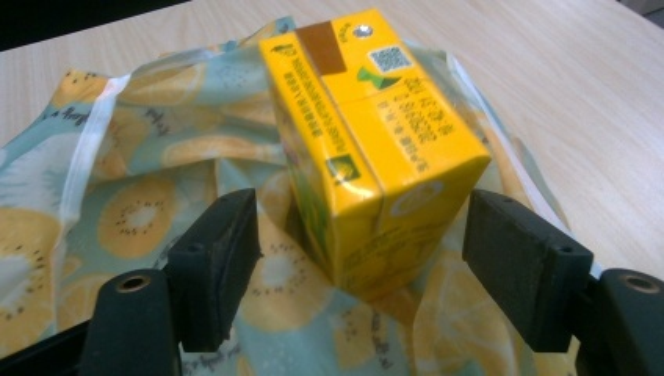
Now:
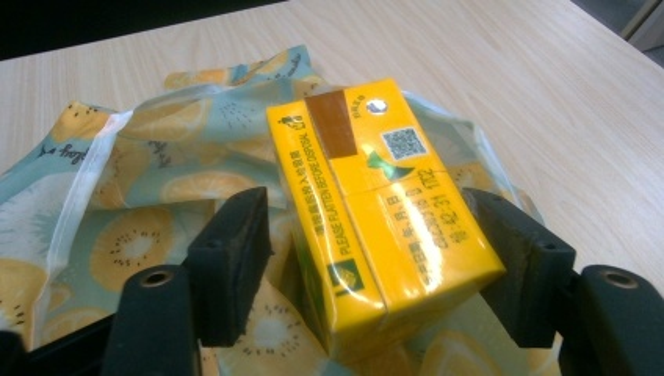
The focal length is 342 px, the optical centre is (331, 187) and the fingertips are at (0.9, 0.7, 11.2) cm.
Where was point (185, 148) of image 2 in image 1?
[182, 116]
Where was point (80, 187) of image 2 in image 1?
[85, 146]
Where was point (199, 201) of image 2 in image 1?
[199, 164]
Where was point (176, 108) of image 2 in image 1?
[172, 73]
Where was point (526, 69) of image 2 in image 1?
[511, 28]
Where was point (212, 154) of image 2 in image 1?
[208, 121]
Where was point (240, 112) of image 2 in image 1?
[235, 73]
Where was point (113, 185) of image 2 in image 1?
[115, 155]
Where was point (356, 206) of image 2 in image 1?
[349, 112]
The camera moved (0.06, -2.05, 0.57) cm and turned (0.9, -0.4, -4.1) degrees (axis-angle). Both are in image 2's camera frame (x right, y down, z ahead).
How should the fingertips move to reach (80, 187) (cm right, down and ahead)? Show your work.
In image 1: (85, 146)
Lens distortion: small
Corrected for the turn = (85, 146) rotated by (-0.9, 0.4, 4.1) degrees = (92, 134)
Parallax in y = 134 - 187 = -53 px
Pixels from centre = 134 - 187 = -53 px
Depth = (focal length * move down - pixels from centre * move ahead) / parallax = (342 * (-2.05) - (-53) * 0.57) / (-53) = (-701.1 - (-30.21)) / (-53) = -670.89 / (-53) = 12.7 cm
Right of the camera = (x - centre x) * depth / focal length = (80 - 331) * 12.7 / 342 = -9.3 cm
Down from the camera = (y - centre y) * depth / focal length = (187 - 187) * 12.7 / 342 = 0.0 cm
Offset = (right, down, depth) - fingertips = (-9.3, 0.0, 12.7) - (0.9, 0.7, 11.2) = (-10.2, -0.7, 1.5) cm
Would the fingertips close on that exact spot? no
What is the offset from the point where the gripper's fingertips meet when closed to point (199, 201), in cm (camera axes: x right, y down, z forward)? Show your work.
In image 1: (199, 164)
Lens distortion: small
Corrected for the turn = (199, 164) rotated by (-0.9, 0.4, 4.1) degrees = (204, 160)
Parallax in y = 160 - 201 = -41 px
Pixels from centre = 160 - 187 = -27 px
Depth = (focal length * move down - pixels from centre * move ahead) / parallax = (342 * (-2.05) - (-27) * 0.57) / (-41) = (-701.1 - (-15.39)) / (-41) = -685.71 / (-41) = 16.7 cm
Right of the camera = (x - centre x) * depth / focal length = (199 - 331) * 16.7 / 342 = -6.4 cm
Down from the camera = (y - centre y) * depth / focal length = (201 - 187) * 16.7 / 342 = 0.7 cm
Offset = (right, down, depth) - fingertips = (-6.4, 0.7, 16.7) - (0.9, 0.7, 11.2) = (-7.3, 0.0, 5.5) cm
Would the fingertips close on that exact spot? no
